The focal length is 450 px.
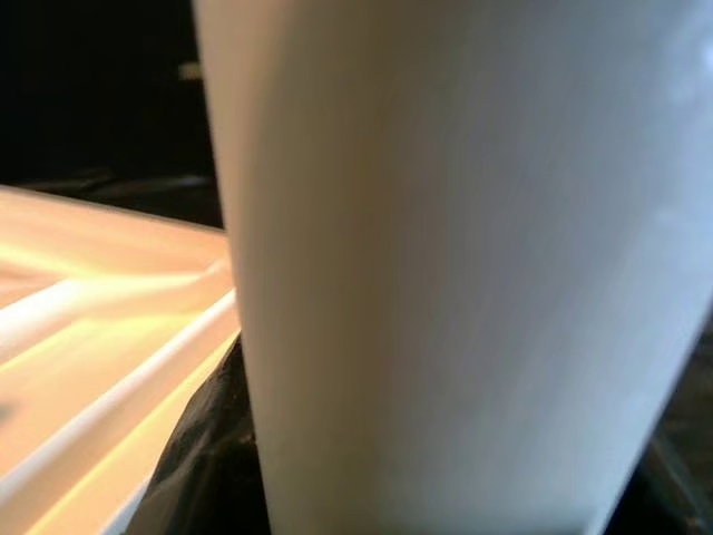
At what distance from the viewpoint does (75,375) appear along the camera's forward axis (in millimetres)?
260

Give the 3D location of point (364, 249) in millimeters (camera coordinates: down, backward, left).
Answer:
(-1, -49, -1)

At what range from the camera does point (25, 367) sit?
0.858 ft

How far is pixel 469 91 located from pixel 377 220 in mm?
15

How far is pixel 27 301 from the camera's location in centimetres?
31.2

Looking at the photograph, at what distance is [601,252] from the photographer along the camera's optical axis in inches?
1.88

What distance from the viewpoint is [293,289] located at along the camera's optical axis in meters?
0.053

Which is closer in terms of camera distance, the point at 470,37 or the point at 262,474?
the point at 470,37

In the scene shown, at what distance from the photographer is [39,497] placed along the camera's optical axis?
17.8 centimetres

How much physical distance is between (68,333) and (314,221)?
0.310 m

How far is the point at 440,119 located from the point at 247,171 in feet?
0.074

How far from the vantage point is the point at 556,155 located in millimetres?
44

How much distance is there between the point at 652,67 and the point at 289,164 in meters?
0.036

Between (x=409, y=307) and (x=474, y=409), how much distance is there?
0.016 m

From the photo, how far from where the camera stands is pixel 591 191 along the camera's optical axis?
1.79 inches

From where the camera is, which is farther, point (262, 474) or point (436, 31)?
point (262, 474)

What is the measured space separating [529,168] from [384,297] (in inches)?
0.79

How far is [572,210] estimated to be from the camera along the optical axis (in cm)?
4.6

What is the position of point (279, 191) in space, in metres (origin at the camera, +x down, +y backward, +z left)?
(-0.008, -0.050, 0.009)

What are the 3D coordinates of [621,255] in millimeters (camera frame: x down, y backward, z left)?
(-1, -48, -29)

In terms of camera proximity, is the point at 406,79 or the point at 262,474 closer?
the point at 406,79
